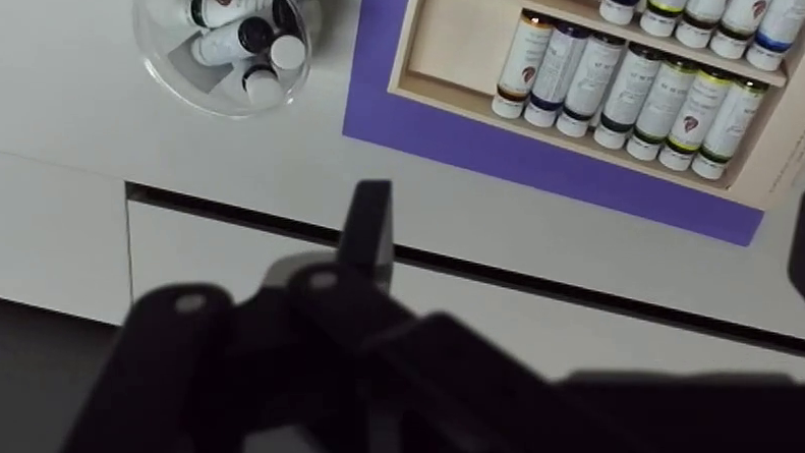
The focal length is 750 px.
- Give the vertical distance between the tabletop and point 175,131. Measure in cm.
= 0.0
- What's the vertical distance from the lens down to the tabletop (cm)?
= 48.9
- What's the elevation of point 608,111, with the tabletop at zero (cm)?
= 2.6
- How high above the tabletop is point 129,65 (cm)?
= 0.0
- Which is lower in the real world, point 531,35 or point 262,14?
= point 531,35
